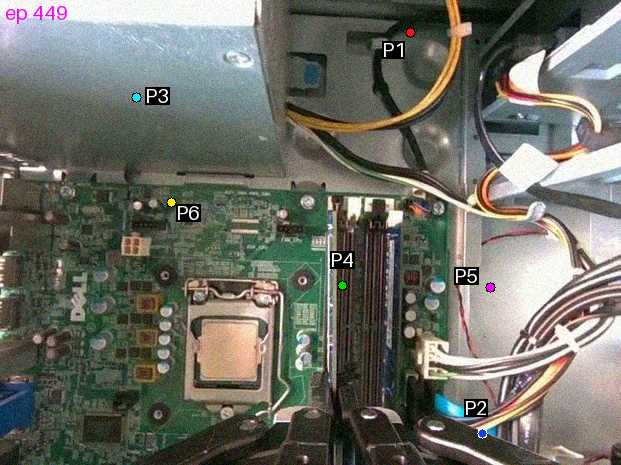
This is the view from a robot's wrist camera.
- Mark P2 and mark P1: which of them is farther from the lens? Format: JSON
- {"result": "mark P1"}
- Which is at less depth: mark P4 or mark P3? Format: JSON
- {"result": "mark P3"}
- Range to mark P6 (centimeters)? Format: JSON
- {"result_cm": 21.2}
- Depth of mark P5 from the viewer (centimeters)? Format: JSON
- {"result_cm": 23.1}
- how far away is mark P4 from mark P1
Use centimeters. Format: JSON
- {"result_cm": 15.8}
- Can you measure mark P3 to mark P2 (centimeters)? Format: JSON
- {"result_cm": 13.0}
